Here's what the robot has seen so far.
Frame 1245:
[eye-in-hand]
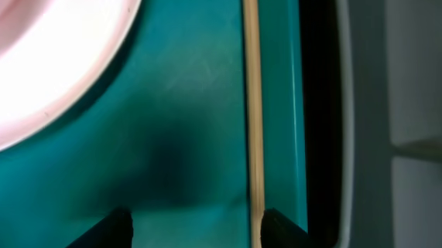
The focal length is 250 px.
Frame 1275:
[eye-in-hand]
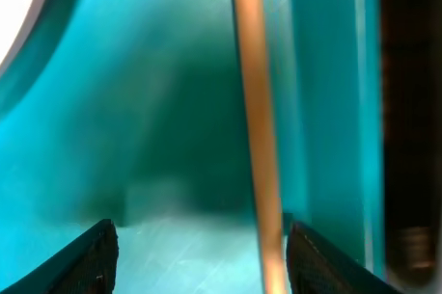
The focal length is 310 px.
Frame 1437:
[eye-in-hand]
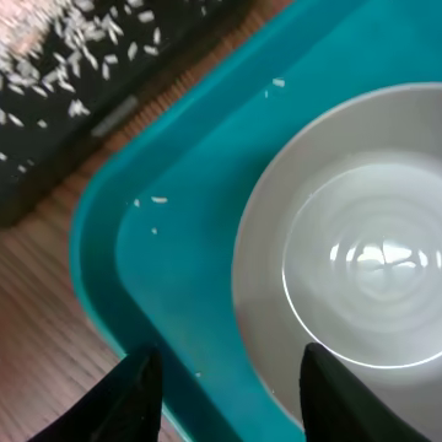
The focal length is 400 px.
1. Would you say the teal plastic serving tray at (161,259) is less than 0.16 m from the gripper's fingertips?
yes
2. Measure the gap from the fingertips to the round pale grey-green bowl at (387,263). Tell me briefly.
0.097 m, roughly.
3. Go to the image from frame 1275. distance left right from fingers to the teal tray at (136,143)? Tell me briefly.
0.020 m to the left, roughly.
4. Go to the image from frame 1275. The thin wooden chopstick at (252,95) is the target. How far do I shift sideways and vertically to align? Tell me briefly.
Jog 0.016 m to the right and 0.039 m up.
